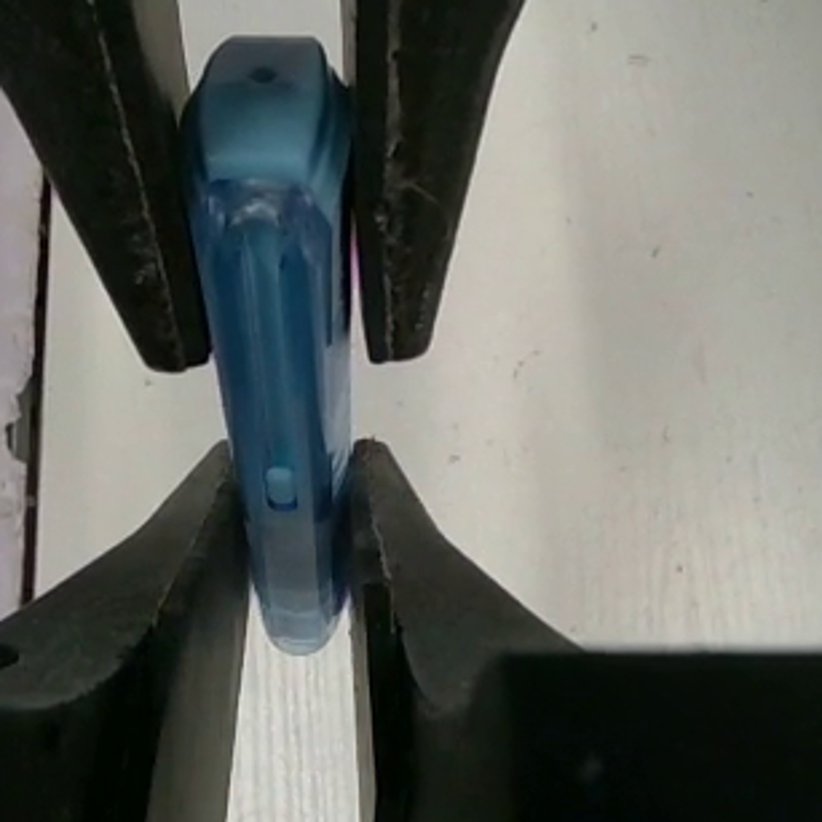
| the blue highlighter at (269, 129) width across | 1.3 centimeters |
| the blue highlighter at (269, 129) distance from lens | 8.4 centimeters |
